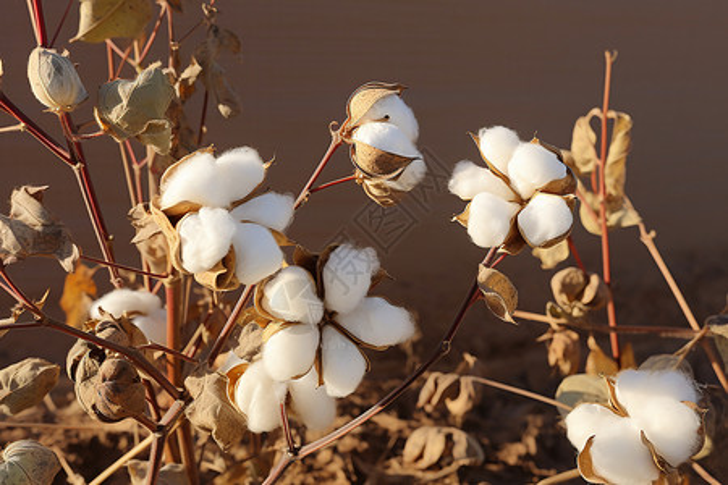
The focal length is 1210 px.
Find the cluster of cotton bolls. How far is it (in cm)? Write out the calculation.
Pixel: (319, 338)
Edges: (253, 430), (376, 256)
Size in the image = √((376 - 253)² + (430 - 256)²) = 213 px
Actual size ≈ 11.6 cm
Depth = focal length · actual size / size in the image = 1210 · 11.6 / 213 = 65.9 cm
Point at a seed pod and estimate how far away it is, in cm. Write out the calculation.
Pixel: (55, 80)
Edges: (33, 50), (75, 109)
Size in the image = √((75 - 33)² + (109 - 50)²) = 72 px
Actual size ≈ 4.1 cm
Depth = focal length · actual size / size in the image = 1210 · 4.1 / 72 = 68.9 cm
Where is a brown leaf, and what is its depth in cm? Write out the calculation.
Pixel: (497, 293)
Edges: (482, 265), (515, 322)
Size in the image = √((515 - 482)² + (322 - 265)²) = 66 px
Actual size ≈ 3.7 cm
Depth = focal length · actual size / size in the image = 1210 · 3.7 / 66 = 67.8 cm
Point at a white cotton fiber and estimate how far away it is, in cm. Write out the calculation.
Pixel: (379, 322)
Edges: (337, 317), (413, 327)
Size in the image = √((413 - 337)² + (327 - 317)²) = 77 px
Actual size ≈ 4.2 cm
Depth = focal length · actual size / size in the image = 1210 · 4.2 / 77 = 66.0 cm
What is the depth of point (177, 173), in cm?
63.9
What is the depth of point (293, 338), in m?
0.644
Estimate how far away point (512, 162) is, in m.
0.691
